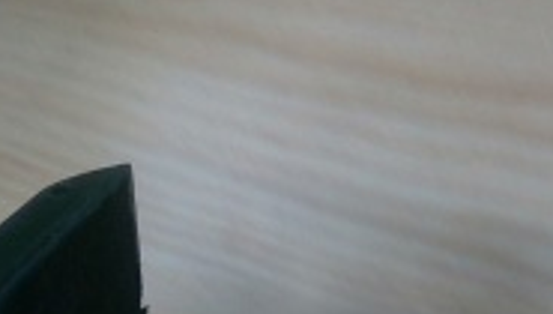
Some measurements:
<question>What's the range from the camera to the surface at (503,121)?</question>
<answer>17.0cm</answer>
<question>What's the range from the camera to the surface at (428,282)?</question>
<answer>14.8cm</answer>
<question>What's the range from the camera to the surface at (345,58)?</question>
<answer>18.9cm</answer>
<question>What's the range from the camera to the surface at (363,7)?</question>
<answer>19.9cm</answer>
<question>What's the range from the camera to the surface at (533,231)?</question>
<answer>15.2cm</answer>
<question>What's the range from the camera to the surface at (168,312)?</question>
<answer>15.2cm</answer>
<question>Distance from camera to the surface at (273,168): does it exceed 10cm?</question>
<answer>Yep</answer>
